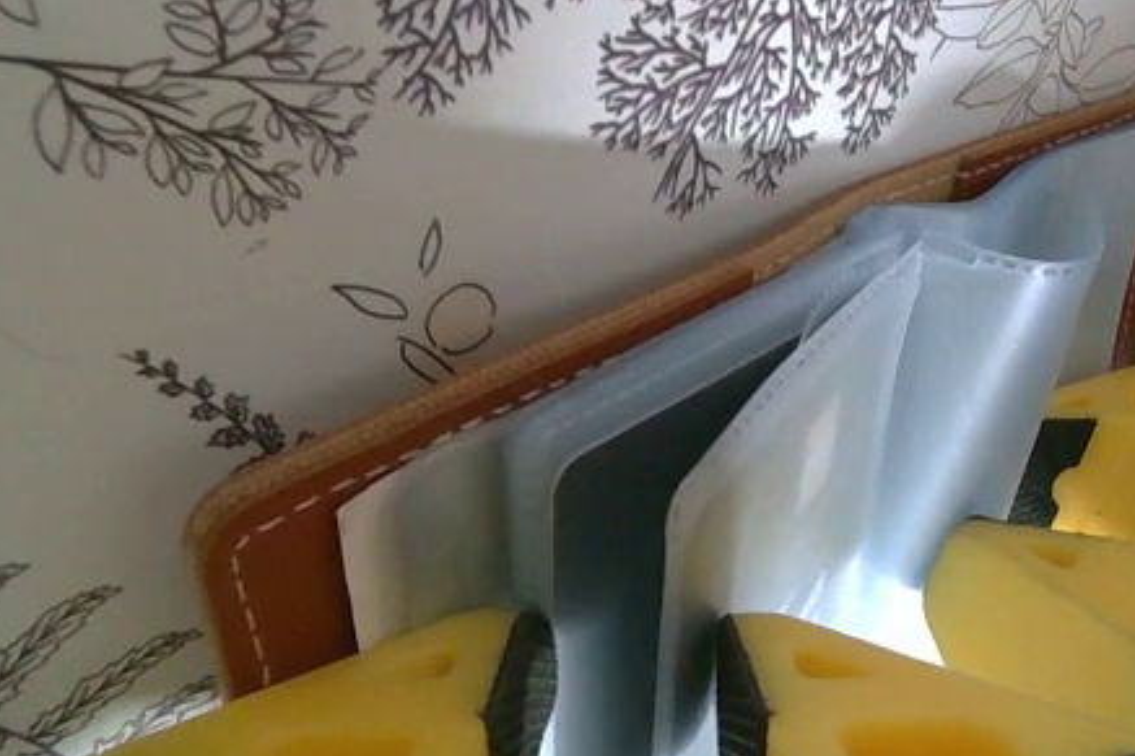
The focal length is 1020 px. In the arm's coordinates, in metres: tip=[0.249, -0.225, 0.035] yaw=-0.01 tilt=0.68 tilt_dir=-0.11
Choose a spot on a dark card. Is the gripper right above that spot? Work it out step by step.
Dark card: pixel (640, 497)
Where the gripper would land: (597, 625)
Offset right in the picture ~ 0.007 m
Offset up in the picture ~ 0.011 m
Picture right, in the arm's axes = (cos(yaw), sin(yaw)) = (cos(-0.01), sin(-0.01)) = (1.000, -0.010)
Picture up, in the arm's axes = (-sin(yaw), cos(yaw)) = (0.010, 1.000)
Move = offset right * picture right + offset up * picture up = 0.007 * (1.000, -0.010) + 0.011 * (0.010, 1.000) = (0.007, 0.011) m
Goal = tip + move = (0.249, -0.225) + (0.007, 0.011) = (0.256, -0.214) m
Length of the move = sqrt(0.007**2 + 0.011**2) = 0.013 m
Lined up (within 0.02 m)? 0.013 < 0.02, so yes
